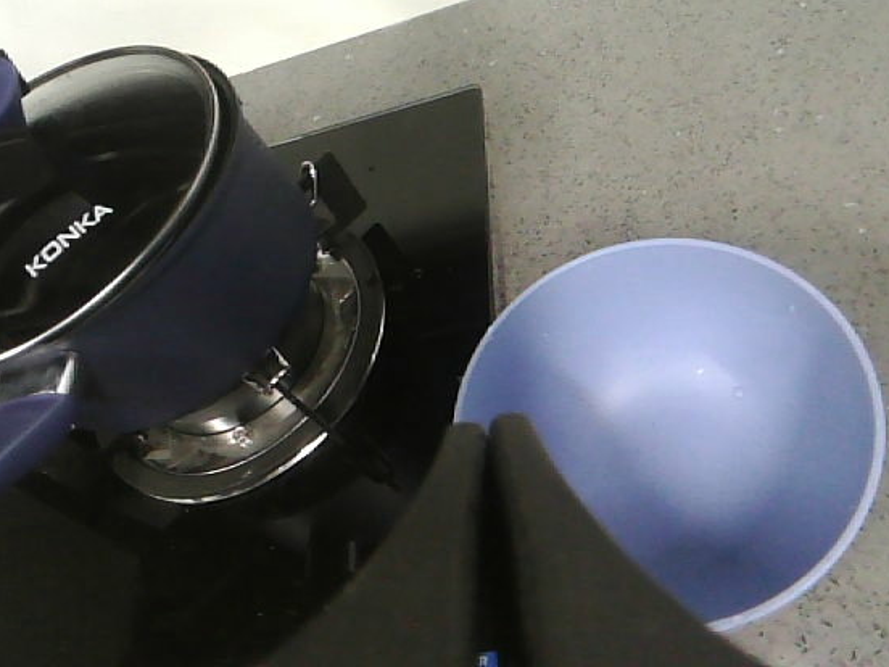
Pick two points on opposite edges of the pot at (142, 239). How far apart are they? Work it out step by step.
True span ≈ 18.0 cm
Edge pixels: (143, 47), (143, 427)
Span in pixels = 427 - 47 = 380 px
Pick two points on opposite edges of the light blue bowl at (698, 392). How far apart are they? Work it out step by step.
True span ≈ 14.7 cm
Edge pixels: (545, 278), (856, 534)
Span in pixels = √((856 - 545)² + (534 - 278)²) = 403 px
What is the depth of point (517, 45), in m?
0.541
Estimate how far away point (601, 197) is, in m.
0.441
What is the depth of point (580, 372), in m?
0.353
